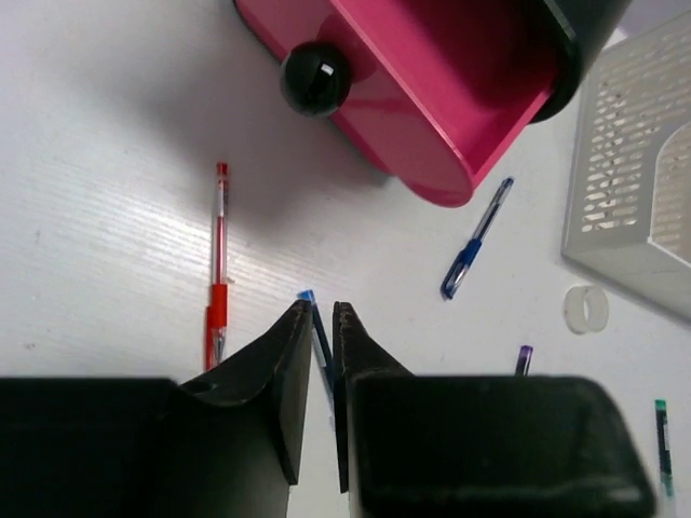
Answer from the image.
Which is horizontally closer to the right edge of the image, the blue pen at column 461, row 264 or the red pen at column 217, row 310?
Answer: the blue pen
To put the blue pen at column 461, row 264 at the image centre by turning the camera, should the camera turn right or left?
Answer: right
